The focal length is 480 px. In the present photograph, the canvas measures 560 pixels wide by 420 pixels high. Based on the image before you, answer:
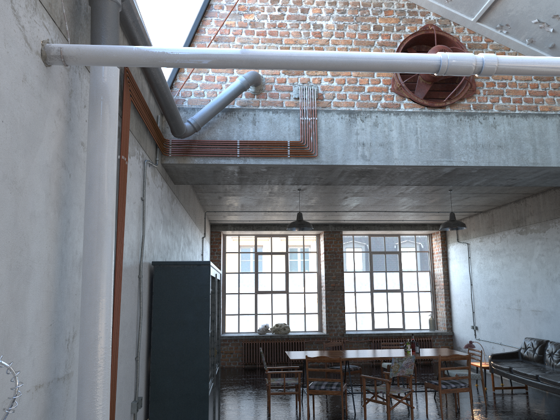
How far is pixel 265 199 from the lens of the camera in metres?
10.1

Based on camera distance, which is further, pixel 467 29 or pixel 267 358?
pixel 267 358

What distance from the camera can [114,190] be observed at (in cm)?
245

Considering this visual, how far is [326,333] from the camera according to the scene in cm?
1346

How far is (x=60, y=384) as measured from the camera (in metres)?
2.47

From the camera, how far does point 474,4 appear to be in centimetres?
573

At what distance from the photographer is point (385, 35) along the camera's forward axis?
6021 mm

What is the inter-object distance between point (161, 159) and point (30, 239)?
11.2ft

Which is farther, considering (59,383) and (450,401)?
(450,401)

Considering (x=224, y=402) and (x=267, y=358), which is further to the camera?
(x=267, y=358)

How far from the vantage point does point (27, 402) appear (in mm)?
2085

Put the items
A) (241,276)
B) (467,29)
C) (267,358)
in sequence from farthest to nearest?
(241,276) > (267,358) > (467,29)

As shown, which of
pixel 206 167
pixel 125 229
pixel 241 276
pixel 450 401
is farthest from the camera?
pixel 241 276

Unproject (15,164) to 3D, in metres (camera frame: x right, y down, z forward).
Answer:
(-1.07, -0.18, 1.97)

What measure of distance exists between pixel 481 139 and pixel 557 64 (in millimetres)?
3497

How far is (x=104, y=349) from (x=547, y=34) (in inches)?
231

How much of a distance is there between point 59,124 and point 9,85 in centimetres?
52

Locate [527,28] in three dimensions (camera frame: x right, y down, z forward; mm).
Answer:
(2918, -2137, 5718)

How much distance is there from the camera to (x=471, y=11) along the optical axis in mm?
5854

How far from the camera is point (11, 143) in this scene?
76.3 inches

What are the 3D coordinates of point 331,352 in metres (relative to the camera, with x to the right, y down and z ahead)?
(0.93, 2.59, 8.82)

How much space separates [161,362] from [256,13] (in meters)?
4.16

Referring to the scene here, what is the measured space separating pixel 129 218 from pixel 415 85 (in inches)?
161
